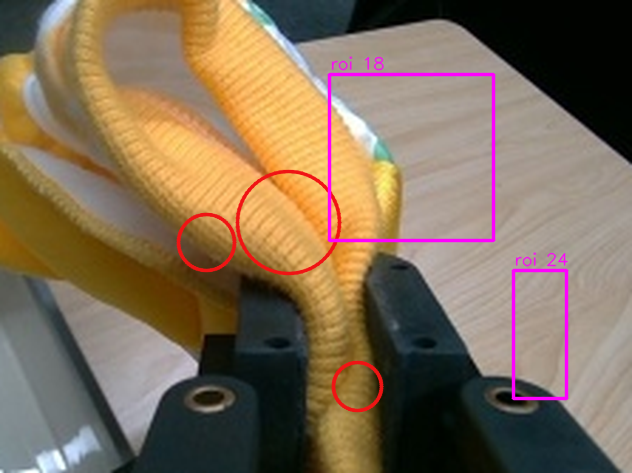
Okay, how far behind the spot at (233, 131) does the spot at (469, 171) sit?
about 39.2 centimeters
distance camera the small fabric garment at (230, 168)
about 9.7 centimeters
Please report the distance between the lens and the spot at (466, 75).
about 60.2 centimeters
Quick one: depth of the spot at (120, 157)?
about 8.8 centimeters
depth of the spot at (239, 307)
about 8.8 centimeters
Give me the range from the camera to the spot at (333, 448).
about 8.4 centimeters
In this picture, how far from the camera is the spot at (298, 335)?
about 8.1 centimeters
